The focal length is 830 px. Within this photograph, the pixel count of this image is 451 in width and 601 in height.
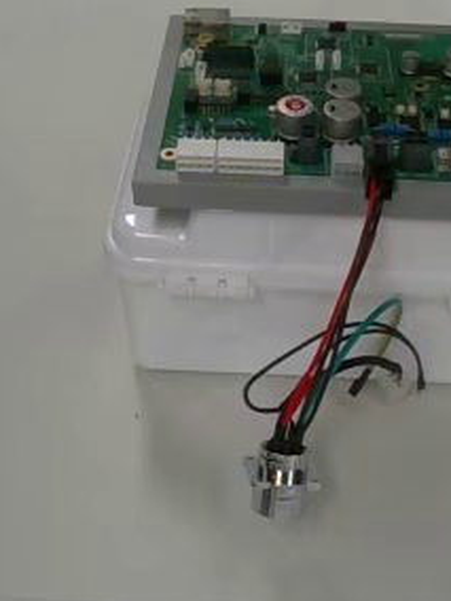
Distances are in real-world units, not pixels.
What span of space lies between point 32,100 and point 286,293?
380 mm

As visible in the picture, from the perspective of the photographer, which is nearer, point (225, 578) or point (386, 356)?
point (225, 578)

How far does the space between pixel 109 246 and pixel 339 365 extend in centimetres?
14.0

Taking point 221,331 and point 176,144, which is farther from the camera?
point 221,331

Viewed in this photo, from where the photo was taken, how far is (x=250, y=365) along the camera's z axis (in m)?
0.485

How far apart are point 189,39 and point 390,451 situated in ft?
0.856

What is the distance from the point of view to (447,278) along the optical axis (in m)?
0.407

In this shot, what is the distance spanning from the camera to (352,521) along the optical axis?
435mm

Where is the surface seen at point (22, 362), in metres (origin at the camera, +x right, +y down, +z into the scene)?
(-0.122, 0.037, 0.510)

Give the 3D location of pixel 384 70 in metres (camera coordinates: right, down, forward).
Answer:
(0.088, -0.127, 0.449)

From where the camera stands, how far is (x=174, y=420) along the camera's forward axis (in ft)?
1.572

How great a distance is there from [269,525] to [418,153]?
0.203 meters

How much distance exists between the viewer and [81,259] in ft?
1.877

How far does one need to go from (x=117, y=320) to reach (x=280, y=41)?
20.0 centimetres

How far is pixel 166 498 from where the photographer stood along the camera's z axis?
0.445 meters

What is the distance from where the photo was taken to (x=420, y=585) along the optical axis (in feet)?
1.347

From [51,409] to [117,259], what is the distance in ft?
0.370

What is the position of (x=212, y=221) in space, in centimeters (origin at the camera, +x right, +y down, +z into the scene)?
(-0.6, -4.0, 41.0)

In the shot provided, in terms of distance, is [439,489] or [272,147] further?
[439,489]

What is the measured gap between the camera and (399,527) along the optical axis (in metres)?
0.432

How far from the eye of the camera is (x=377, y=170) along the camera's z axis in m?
0.383
